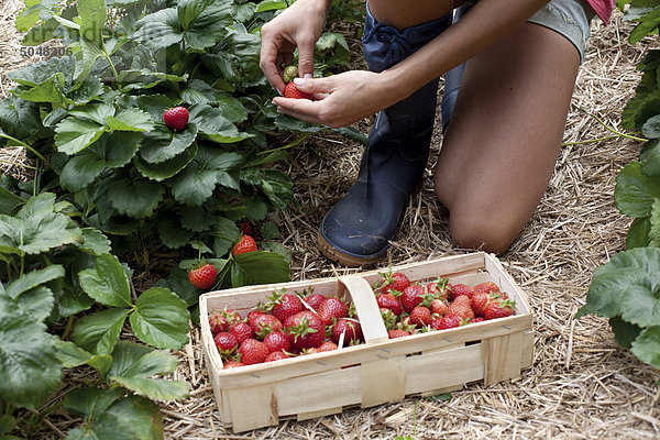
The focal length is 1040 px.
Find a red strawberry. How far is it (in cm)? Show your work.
Pixel: (305, 330)
Opposite edges: (284, 323), (325, 336)
Size in the image = √((325 − 284)² + (336 − 323)²) = 43 px
Physical size ≈ 4.6 cm
Depth = focal length × physical size / size in the image = 1040 × 4.6 / 43 = 111.3 cm
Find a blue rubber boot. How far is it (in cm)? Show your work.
Pixel: (384, 154)
Opposite edges: (355, 266), (417, 26)
Size in the image = √((417 − 355)² + (266 − 26)²) = 248 px
Physical size ≈ 33.3 cm
Depth = focal length × physical size / size in the image = 1040 × 33.3 / 248 = 139.6 cm
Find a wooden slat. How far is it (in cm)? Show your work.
Pixel: (370, 352)
Opposite edges: (218, 381), (530, 321)
Size in the image = √((530 − 218)² + (381 − 321)²) = 318 px
Physical size ≈ 33.5 cm
Depth = focal length × physical size / size in the image = 1040 × 33.5 / 318 = 109.6 cm
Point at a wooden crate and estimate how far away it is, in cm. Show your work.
Pixel: (374, 354)
Opposite edges: (212, 381), (529, 321)
Size in the image = √((529 − 212)² + (381 − 321)²) = 323 px
Physical size ≈ 34.7 cm
Depth = focal length × physical size / size in the image = 1040 × 34.7 / 323 = 111.7 cm
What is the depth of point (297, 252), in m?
1.383
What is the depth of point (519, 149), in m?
1.341
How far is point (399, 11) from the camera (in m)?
1.281
